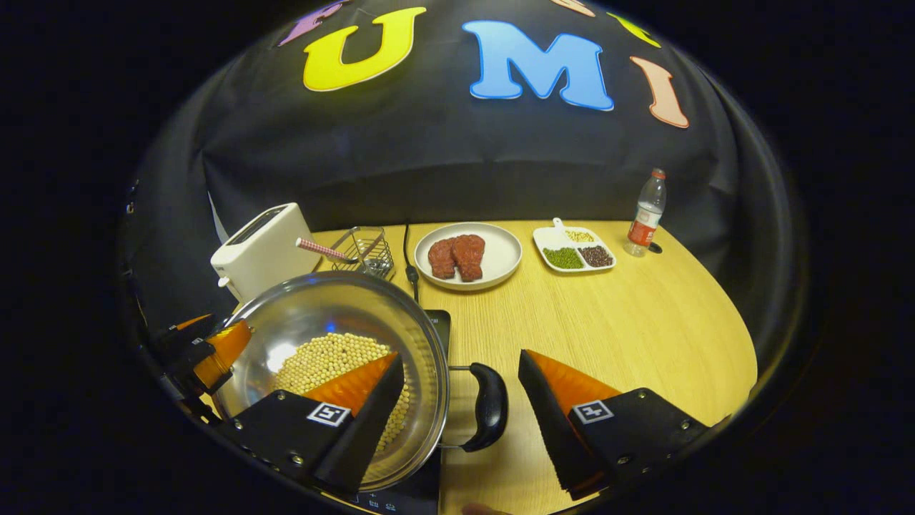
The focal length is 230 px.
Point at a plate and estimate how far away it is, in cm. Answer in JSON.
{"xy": [500, 262], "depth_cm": 43.3}
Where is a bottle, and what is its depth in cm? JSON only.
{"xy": [640, 227], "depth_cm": 38.0}
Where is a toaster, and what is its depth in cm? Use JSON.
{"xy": [261, 269], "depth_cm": 27.6}
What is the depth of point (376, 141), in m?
0.430
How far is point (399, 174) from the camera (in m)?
0.489
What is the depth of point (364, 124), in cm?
39.6
